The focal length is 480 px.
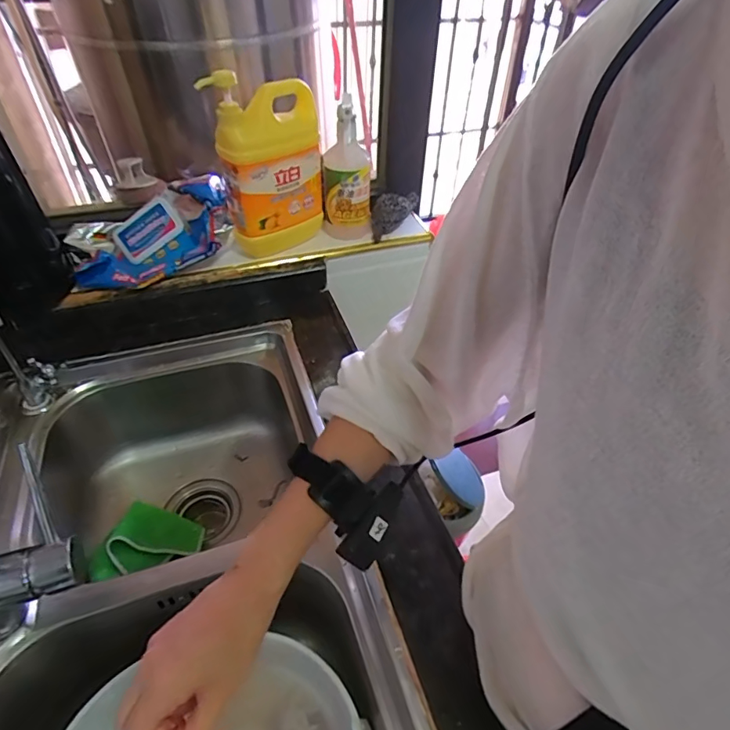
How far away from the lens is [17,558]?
410mm

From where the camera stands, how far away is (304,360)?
2.175ft

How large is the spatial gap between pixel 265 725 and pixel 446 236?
51.1 centimetres

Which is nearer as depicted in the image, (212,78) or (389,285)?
(212,78)

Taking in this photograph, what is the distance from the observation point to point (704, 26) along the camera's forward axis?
0.582 ft

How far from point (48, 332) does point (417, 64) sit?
685 mm

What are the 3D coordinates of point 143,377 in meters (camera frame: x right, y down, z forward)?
(-0.314, 0.018, 0.675)

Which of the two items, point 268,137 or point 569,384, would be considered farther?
point 268,137

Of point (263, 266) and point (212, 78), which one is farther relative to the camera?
point (263, 266)

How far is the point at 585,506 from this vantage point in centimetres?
21.7

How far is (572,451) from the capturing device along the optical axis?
0.728 feet

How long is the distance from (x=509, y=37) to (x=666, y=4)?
2326 mm

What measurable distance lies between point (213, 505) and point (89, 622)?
28.8 cm

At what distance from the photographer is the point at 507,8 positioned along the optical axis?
6.611ft

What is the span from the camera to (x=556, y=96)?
22.7 cm

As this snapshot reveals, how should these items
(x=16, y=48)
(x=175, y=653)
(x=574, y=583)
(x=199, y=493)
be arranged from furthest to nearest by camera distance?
(x=16, y=48), (x=199, y=493), (x=175, y=653), (x=574, y=583)

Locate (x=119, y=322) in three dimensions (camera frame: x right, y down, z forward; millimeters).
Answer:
(-359, -62, 694)

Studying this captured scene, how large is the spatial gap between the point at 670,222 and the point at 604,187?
0.114 feet

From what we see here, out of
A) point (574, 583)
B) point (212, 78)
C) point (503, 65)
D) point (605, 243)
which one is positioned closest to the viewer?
point (605, 243)

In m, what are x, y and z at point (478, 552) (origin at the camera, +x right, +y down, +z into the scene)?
(0.096, 0.158, 0.401)

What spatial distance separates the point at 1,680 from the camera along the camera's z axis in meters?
0.413

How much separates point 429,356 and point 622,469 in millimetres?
171

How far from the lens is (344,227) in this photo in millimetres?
766
